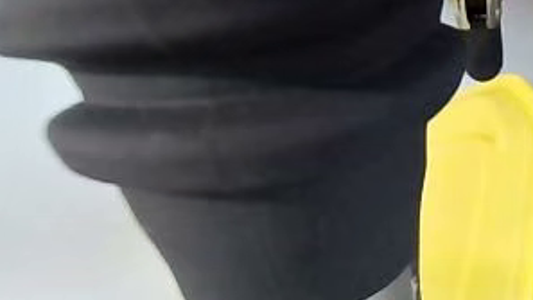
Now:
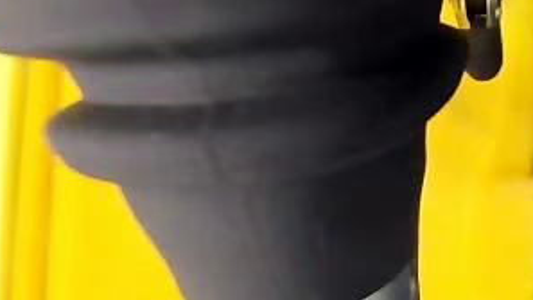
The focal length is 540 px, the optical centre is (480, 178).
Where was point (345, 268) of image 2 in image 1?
on the gripper
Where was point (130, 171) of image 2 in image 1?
on the gripper
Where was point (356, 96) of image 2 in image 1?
on the gripper
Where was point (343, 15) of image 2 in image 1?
on the gripper
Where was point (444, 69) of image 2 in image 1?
on the gripper
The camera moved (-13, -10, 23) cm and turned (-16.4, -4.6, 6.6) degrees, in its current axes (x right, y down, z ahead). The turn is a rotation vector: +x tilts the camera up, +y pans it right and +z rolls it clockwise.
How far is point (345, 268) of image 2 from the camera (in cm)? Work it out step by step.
Match in image 1: it moves with the camera, so can't triangulate
Estimated depth ~ 5.7 cm
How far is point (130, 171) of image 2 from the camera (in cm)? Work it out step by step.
Match in image 1: it moves with the camera, so can't triangulate
Estimated depth ~ 5.0 cm
